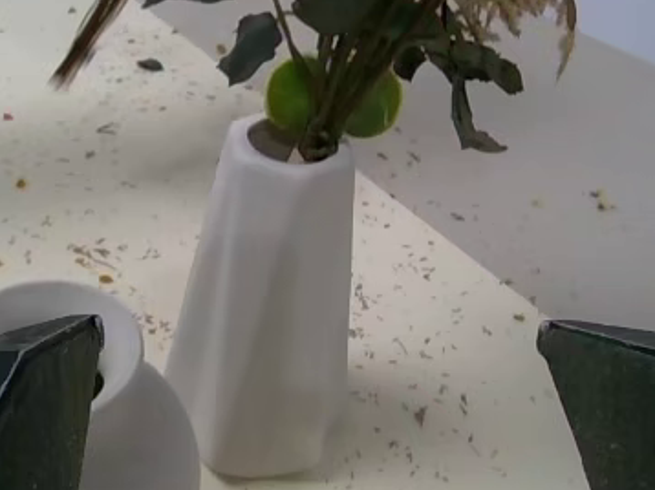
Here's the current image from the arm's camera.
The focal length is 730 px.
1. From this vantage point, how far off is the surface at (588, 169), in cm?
53.5
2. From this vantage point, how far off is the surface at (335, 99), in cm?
22.1
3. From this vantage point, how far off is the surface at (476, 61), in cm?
21.9
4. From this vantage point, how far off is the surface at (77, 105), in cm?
49.8
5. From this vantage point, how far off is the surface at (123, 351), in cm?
15.7
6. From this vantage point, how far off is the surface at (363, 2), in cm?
19.7
